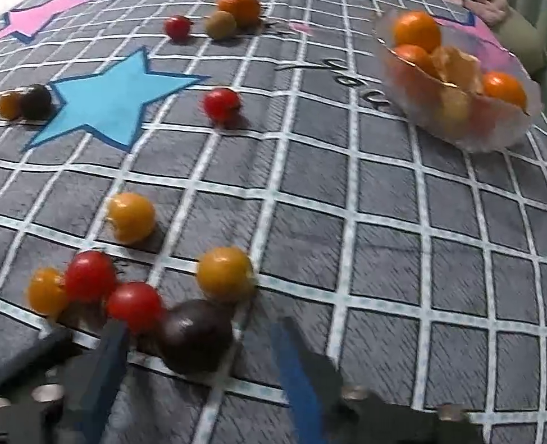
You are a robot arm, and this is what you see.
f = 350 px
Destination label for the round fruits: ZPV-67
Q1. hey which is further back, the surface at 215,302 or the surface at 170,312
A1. the surface at 215,302

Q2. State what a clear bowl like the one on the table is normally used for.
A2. It is normally used for holding or serving food.

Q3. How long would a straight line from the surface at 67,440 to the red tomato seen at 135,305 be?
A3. 63 mm

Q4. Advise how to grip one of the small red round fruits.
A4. Close the gripper gently around its sides so that it isn't squashed or bruised.

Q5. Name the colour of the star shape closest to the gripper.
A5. The star is light blue.

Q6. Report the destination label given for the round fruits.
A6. The destination label for the round fruits is ZPV-67.

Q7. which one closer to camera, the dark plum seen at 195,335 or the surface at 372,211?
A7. the dark plum seen at 195,335

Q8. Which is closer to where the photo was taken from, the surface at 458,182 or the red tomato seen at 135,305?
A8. the red tomato seen at 135,305

